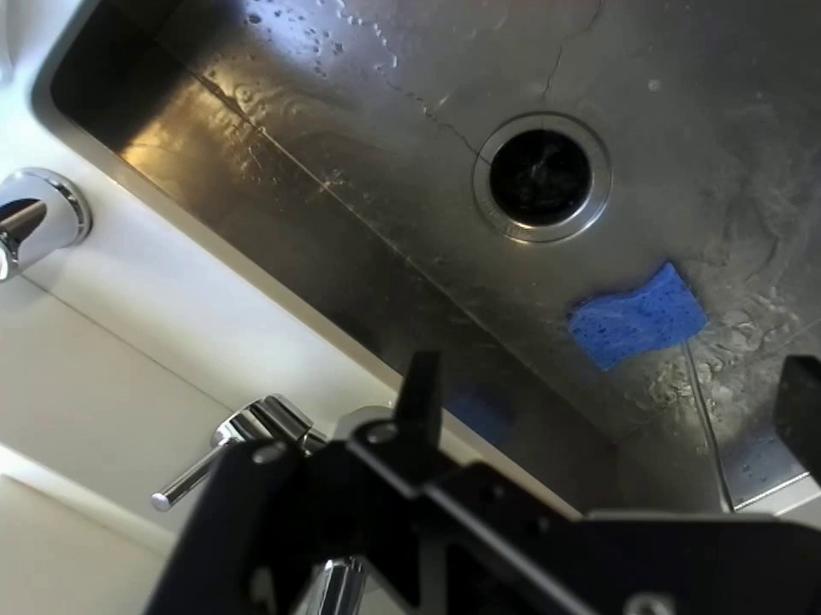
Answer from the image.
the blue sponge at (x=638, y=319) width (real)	62 mm
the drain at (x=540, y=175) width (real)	114 mm
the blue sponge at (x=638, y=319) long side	115 mm
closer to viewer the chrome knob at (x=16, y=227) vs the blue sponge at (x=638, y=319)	The chrome knob
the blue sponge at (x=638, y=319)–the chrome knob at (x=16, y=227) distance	462 mm
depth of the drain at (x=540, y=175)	525 mm
